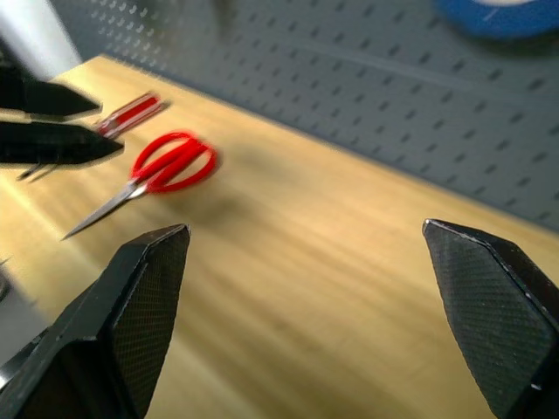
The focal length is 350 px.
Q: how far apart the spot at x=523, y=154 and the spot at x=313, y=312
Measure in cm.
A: roughly 19.2 centimeters
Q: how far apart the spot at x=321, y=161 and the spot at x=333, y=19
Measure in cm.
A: roughly 13.1 centimeters
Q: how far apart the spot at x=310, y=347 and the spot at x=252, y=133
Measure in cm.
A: roughly 25.1 centimeters
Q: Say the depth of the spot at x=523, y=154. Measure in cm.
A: roughly 25.0 centimeters
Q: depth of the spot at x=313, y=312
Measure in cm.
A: roughly 24.8 centimeters
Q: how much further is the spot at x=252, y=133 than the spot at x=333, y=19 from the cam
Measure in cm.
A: roughly 12.1 centimeters
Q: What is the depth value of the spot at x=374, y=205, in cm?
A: roughly 31.0 centimeters
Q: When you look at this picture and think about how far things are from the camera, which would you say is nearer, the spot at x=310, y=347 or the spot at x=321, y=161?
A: the spot at x=310, y=347
